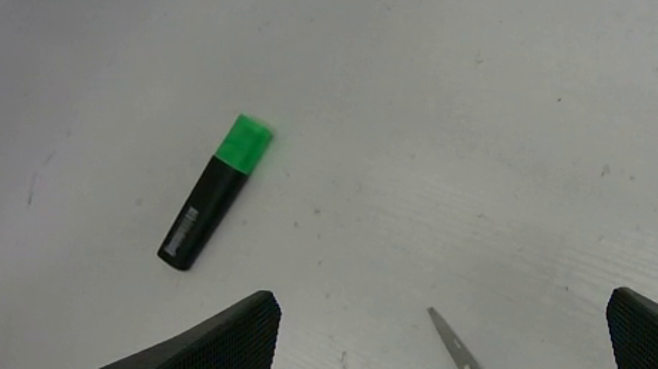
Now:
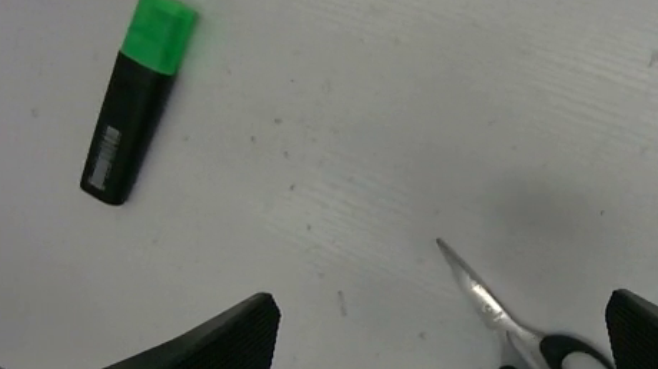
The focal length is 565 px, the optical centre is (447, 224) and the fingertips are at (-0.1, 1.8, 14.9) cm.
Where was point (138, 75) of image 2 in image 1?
[223, 171]
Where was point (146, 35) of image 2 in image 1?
[235, 145]
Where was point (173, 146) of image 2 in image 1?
[234, 228]
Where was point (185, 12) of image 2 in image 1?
[265, 131]
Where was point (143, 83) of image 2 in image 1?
[225, 178]
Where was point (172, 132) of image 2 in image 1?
[236, 217]
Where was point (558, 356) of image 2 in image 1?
out of view
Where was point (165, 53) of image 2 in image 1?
[245, 158]
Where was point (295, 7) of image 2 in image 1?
[343, 132]
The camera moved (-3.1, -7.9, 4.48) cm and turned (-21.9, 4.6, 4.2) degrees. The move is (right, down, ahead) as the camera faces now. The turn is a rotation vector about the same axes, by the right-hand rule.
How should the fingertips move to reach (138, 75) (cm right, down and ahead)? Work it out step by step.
Same point in image 1: (223, 171)
Lens distortion: small
Without the rotation = (223, 171) rotated by (21.9, -4.6, -4.2) degrees = (126, -52)
Disparity in y = -52 - 75 = -127 px
Pixels from centre = -52 - 224 = -276 px
Depth = (focal length * move down - pixels from centre * move ahead) / disparity = (565 * (-7.9) - (-276) * 4.48) / (-127) = (-4463.5 - (-1236.48)) / (-127) = -3227.02 / (-127) = 25.4 cm
Right of the camera ≈ -14.1 cm
Down from the camera ≈ -6.8 cm
Offset = (right, down, depth) - fingertips = (-14.1, -6.8, 25.4) - (-0.1, 1.8, 14.9) = (-14.0, -8.6, 10.5) cm
Between the fingers? no
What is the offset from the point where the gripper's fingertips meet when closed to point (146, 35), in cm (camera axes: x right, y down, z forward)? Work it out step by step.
Same point in image 1: (235, 145)
Lens distortion: small
Without the rotation = (235, 145) rotated by (21.9, -4.6, -4.2) degrees = (132, -87)
Disparity in y = -87 - 35 = -122 px
Pixels from centre = -87 - 224 = -311 px
Depth = (focal length * move down - pixels from centre * move ahead) / disparity = (565 * (-7.9) - (-311) * 4.48) / (-122) = (-4463.5 - (-1393.28)) / (-122) = -3070.22 / (-122) = 25.2 cm
Right of the camera ≈ -13.6 cm
Down from the camera ≈ -8.6 cm
Offset = (right, down, depth) - fingertips = (-13.6, -8.6, 25.2) - (-0.1, 1.8, 14.9) = (-13.5, -10.4, 10.3) cm
Between the fingers? no
